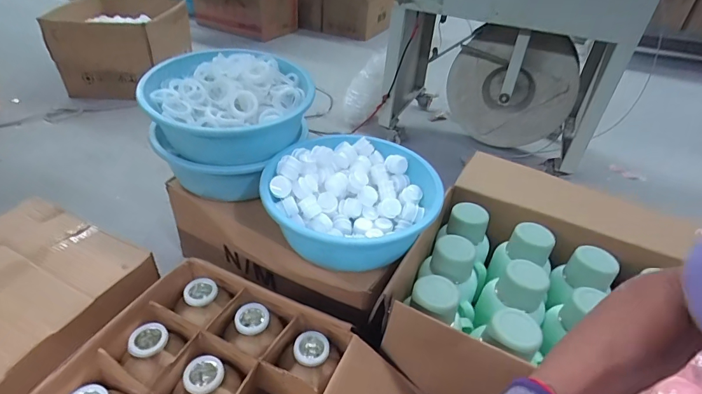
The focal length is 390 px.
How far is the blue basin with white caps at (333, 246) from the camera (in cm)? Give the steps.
Endpoints: (260, 200), (444, 200)
Actual size ≈ 38.4 cm
Apparent size = 444 - 260 = 184 px
Distance = focal length × actual size / apparent size = 390 × 38.4 / 184 = 81.4 cm
